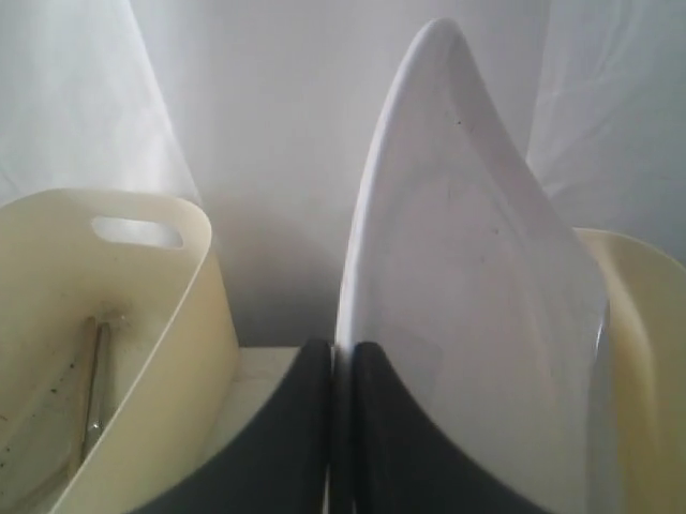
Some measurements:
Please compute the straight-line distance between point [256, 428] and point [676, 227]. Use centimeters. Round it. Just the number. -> 43
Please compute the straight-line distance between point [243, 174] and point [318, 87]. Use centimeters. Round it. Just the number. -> 9
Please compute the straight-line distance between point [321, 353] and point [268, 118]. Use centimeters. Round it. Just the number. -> 28
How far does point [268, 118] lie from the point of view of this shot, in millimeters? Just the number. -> 361
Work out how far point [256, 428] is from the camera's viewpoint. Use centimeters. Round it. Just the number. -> 8
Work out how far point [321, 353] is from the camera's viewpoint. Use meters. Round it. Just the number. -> 0.11
